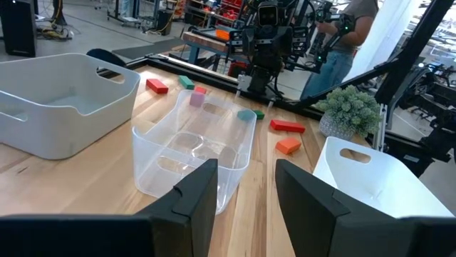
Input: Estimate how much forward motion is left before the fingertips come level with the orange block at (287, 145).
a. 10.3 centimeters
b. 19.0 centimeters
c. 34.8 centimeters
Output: c
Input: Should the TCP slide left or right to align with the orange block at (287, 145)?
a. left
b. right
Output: b
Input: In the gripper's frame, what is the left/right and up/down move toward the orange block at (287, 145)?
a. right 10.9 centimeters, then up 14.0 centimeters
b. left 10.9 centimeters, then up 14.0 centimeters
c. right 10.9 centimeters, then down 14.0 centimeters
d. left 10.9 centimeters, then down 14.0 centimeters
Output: c
